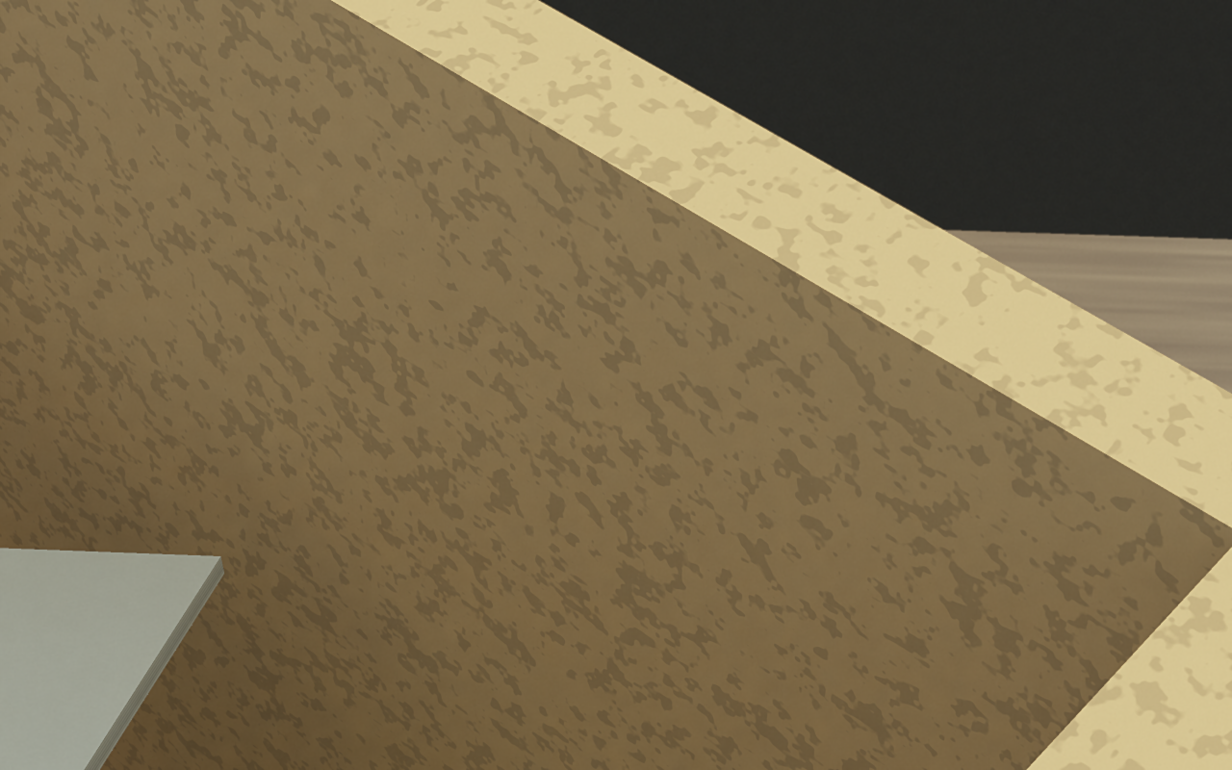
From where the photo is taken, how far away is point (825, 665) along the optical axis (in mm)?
377

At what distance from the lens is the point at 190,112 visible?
0.396 m

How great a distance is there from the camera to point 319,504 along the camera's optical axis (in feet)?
1.413

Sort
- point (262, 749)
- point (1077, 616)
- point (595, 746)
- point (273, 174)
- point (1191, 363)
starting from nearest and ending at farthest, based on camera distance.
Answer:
point (1077, 616)
point (273, 174)
point (595, 746)
point (262, 749)
point (1191, 363)

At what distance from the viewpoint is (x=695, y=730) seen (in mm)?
403

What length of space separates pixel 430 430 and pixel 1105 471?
100 millimetres

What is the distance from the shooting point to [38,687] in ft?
1.333

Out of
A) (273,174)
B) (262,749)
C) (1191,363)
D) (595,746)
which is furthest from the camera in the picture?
(1191,363)

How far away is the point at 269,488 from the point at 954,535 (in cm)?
11.6

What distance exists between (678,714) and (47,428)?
0.108 meters

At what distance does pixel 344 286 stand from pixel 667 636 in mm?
53

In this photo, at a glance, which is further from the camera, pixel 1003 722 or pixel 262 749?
pixel 262 749

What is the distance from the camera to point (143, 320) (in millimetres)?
433

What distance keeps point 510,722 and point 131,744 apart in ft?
0.322

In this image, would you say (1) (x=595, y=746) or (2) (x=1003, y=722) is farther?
(1) (x=595, y=746)

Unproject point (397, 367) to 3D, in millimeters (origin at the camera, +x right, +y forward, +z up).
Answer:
(-24, 399, 2)

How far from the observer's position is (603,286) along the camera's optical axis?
0.363m

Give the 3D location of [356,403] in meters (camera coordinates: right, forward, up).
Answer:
(-0.030, 0.410, -0.002)

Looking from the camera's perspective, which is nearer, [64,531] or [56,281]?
[56,281]

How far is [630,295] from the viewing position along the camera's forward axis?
0.361 m

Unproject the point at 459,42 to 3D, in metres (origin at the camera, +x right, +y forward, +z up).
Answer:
(-0.016, 0.361, 0.034)

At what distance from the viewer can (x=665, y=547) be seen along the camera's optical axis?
0.384 meters
